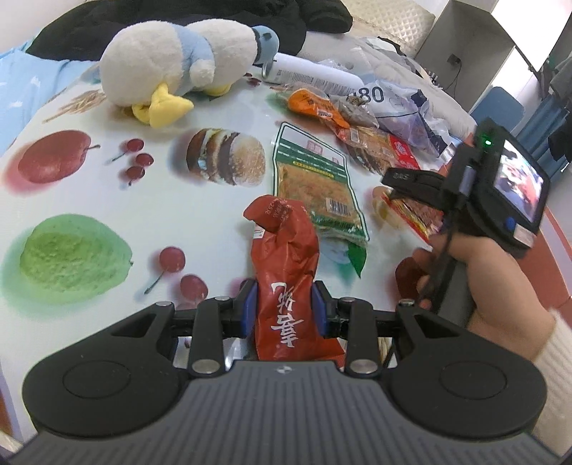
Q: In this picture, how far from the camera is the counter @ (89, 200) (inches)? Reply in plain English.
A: Its depth is about 6.8 inches.
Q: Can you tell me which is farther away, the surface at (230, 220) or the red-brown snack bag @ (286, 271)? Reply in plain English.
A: The surface at (230, 220) lies farther out.
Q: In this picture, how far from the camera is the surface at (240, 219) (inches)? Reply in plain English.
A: It's about 8.8 inches away.
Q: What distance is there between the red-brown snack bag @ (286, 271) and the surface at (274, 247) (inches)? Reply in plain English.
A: Roughly 0.8 inches in a straight line.
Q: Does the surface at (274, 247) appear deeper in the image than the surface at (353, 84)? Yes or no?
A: No.
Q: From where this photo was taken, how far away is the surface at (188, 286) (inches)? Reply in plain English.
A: That's 6.6 inches.
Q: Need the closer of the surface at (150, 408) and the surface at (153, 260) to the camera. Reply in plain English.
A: the surface at (150, 408)
